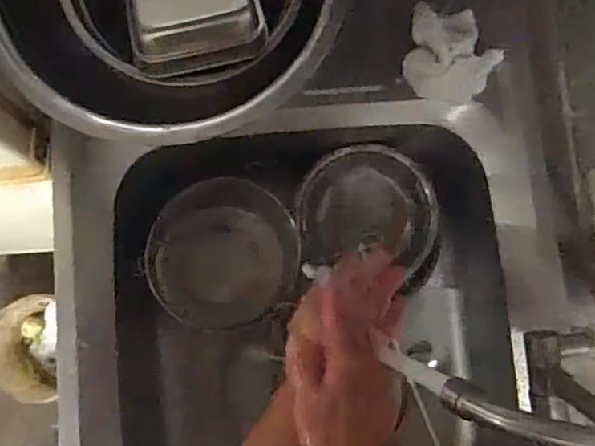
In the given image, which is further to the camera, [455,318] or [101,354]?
[455,318]

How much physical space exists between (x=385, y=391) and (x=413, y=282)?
10.40 inches

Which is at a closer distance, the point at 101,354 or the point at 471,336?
the point at 101,354

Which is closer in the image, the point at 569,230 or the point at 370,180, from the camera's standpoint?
the point at 569,230

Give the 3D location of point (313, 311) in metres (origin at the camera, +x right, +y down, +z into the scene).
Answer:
(0.014, 0.075, 0.510)

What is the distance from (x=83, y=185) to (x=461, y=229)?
443mm

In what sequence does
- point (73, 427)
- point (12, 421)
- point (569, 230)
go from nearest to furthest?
point (73, 427) < point (569, 230) < point (12, 421)

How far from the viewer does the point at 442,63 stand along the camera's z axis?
0.594 m

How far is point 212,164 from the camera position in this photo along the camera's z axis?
73.3cm

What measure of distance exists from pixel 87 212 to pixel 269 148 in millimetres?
238

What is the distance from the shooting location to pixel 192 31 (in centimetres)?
53.5

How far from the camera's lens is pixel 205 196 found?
73.9cm

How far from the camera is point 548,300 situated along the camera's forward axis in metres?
0.606

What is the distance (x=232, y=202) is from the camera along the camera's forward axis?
75.5cm

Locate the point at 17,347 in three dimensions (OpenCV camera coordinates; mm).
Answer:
(-595, 265, 1286)

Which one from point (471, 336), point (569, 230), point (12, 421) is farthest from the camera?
point (12, 421)

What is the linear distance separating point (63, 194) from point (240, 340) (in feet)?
0.965

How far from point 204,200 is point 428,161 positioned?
0.922ft

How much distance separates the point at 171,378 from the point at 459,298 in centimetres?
36.8

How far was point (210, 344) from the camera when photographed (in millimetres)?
764

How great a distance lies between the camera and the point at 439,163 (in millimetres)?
751

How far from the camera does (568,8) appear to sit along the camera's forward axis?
61.6 centimetres

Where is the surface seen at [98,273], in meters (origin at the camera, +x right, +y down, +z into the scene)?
(-0.205, 0.052, 0.625)
